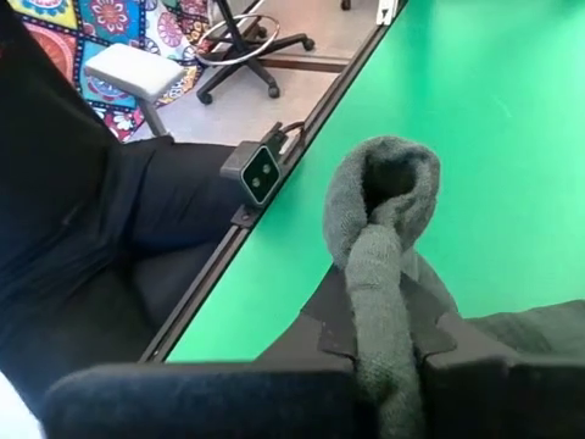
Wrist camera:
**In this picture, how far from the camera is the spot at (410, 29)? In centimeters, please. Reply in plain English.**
The range from the camera to the spot at (410, 29) is 51.0 centimeters.

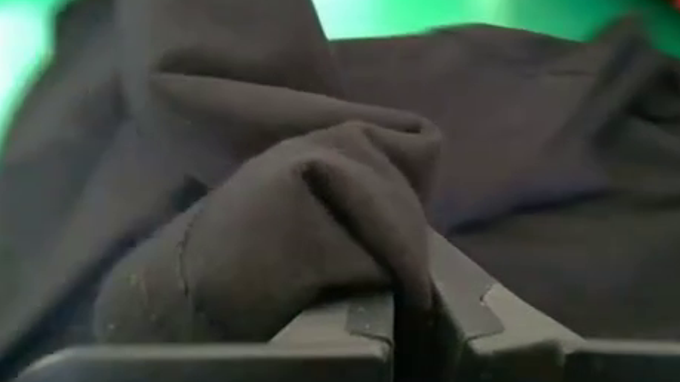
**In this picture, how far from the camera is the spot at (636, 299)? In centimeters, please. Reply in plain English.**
The range from the camera to the spot at (636, 299) is 19.6 centimeters.

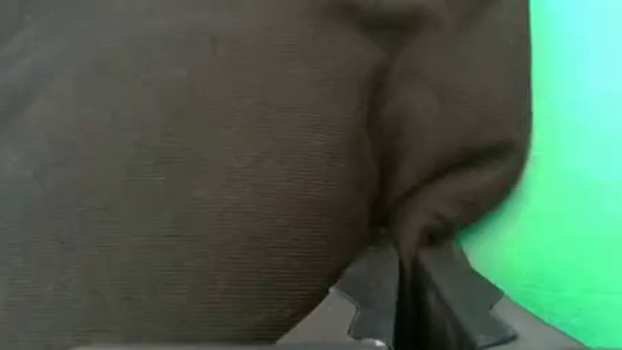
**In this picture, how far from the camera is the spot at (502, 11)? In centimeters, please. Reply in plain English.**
The range from the camera to the spot at (502, 11) is 11.1 centimeters.

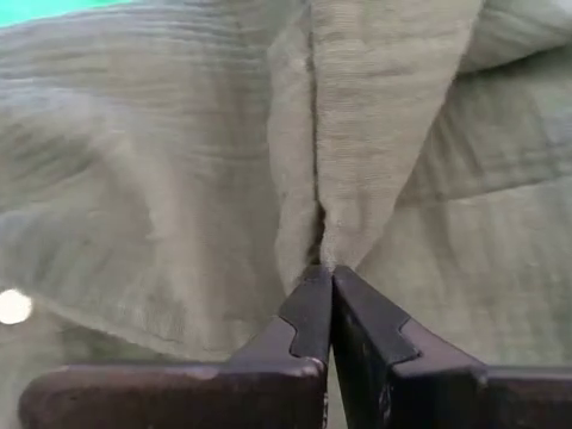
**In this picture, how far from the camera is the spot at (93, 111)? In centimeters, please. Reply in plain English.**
The range from the camera to the spot at (93, 111) is 13.5 centimeters.

